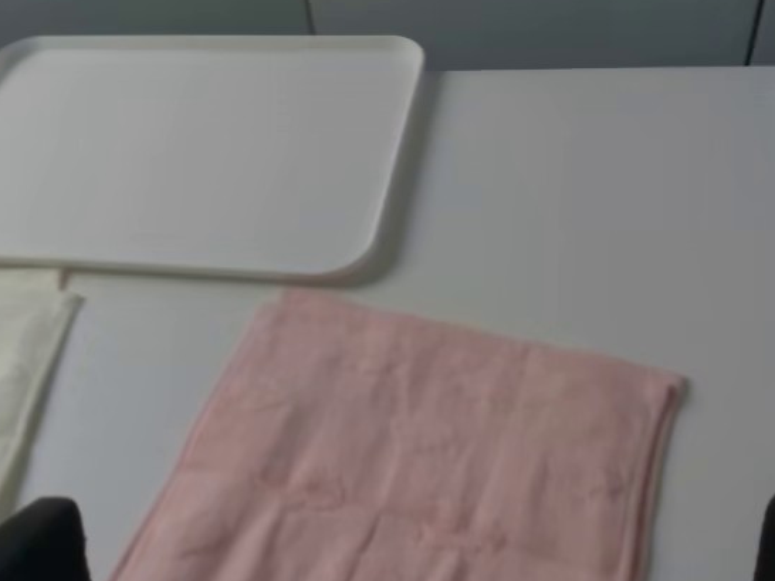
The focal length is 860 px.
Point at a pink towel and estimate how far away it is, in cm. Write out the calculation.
Location: (388, 476)
Endpoints: (178, 459), (642, 559)
Span in pixels = √((642 − 178)² + (559 − 459)²) = 475 px
True span ≈ 23.0 cm
Depth = focal length × true span ÷ span in pixels = 860 × 23.0 ÷ 475 = 41.6 cm
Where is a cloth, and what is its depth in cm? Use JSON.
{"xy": [3, 320], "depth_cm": 51.1}
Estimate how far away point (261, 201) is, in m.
0.56
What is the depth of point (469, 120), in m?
0.58
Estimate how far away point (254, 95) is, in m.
0.62
